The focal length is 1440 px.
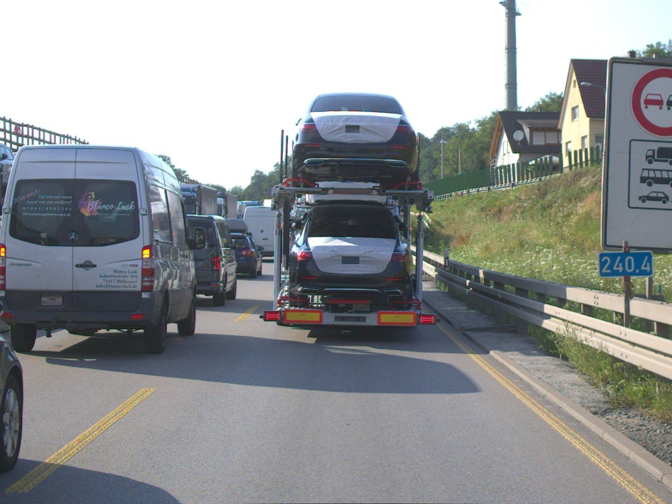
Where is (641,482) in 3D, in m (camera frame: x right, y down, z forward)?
(1.92, 1.44, 9.03)

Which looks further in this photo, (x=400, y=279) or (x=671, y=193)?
(x=400, y=279)

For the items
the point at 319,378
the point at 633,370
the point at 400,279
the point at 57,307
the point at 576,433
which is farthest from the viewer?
the point at 400,279

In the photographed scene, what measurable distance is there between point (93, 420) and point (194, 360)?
589 centimetres

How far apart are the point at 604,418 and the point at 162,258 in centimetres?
721

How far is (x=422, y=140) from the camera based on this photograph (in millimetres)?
20387

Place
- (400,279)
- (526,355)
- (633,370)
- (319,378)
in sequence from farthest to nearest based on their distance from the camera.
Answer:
(400,279), (526,355), (319,378), (633,370)

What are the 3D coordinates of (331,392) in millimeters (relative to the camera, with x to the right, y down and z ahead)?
(-50, 1384, 14261)

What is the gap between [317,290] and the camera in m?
20.8

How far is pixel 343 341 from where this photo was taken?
2145 centimetres

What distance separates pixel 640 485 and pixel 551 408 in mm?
4065

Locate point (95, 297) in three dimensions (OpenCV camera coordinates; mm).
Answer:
(-2878, 544, 17252)

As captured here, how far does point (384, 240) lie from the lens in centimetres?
2091

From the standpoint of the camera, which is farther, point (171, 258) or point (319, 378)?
point (171, 258)

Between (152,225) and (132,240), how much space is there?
331 millimetres

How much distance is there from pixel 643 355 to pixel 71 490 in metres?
5.91

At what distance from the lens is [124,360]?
17.5m

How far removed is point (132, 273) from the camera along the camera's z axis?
1721cm

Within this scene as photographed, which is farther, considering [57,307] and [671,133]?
[57,307]

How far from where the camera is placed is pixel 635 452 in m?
9.95

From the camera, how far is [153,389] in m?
14.4

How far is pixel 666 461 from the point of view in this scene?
994 centimetres

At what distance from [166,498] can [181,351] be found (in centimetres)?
1085
